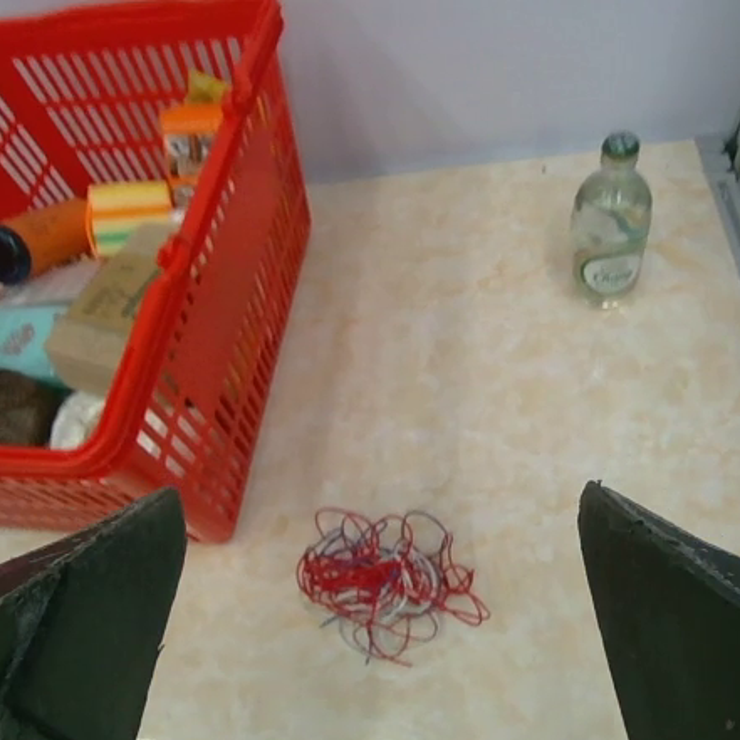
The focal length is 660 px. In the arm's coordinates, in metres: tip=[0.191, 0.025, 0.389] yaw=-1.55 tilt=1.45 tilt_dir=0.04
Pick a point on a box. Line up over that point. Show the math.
Box: pixel (91, 334)
Where the gripper would land: (478, 724)
Error right in the image ~ -0.263 m
Error up in the image ~ 0.250 m
Image right, in the arm's axes = (cos(yaw), sin(yaw)) = (cos(-1.55), sin(-1.55)) = (0.021, -1.000)
Image up, in the arm's axes = (-sin(yaw), cos(yaw)) = (1.000, 0.021)
Move = error right * image right + error up * image up = -0.263 * (0.021, -1.000) + 0.250 * (1.000, 0.021) = (0.244, 0.268) m
Goal = tip + move = (0.191, 0.025) + (0.244, 0.268) = (0.435, 0.293) m
Length of the move = sqrt(0.244**2 + 0.268**2) = 0.362 m
Lined up before moving (within 0.02 m)? 0.362 >= 0.02, so no
